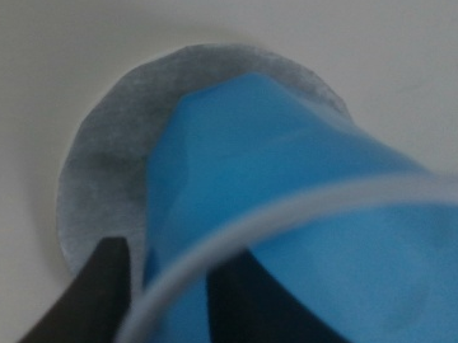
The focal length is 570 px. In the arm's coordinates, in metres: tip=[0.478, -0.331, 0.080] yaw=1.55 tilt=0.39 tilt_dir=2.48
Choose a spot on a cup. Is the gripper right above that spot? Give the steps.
Cup: pixel (297, 175)
Going straight down, the gripper lands at: (136, 223)
Offset right in the picture: about 0.045 m
Offset up in the picture: about 0.012 m
Picture right, in the arm's axes = (cos(yaw), sin(yaw)) = (cos(1.55), sin(1.55)) = (0.021, 1.000)
Picture up, in the arm's axes = (-sin(yaw), cos(yaw)) = (-1.000, 0.021)
Move = offset right * picture right + offset up * picture up = 0.045 * (0.021, 1.000) + 0.012 * (-1.000, 0.021) = (-0.011, 0.045) m
New position = tip + move = (0.478, -0.331) + (-0.011, 0.045) = (0.467, -0.286) m
Distance to move = sqrt((-0.011)^2 + 0.045^2) = 0.046 m
Lined up (within 0.02 m)? 0.046 >= 0.02, so no
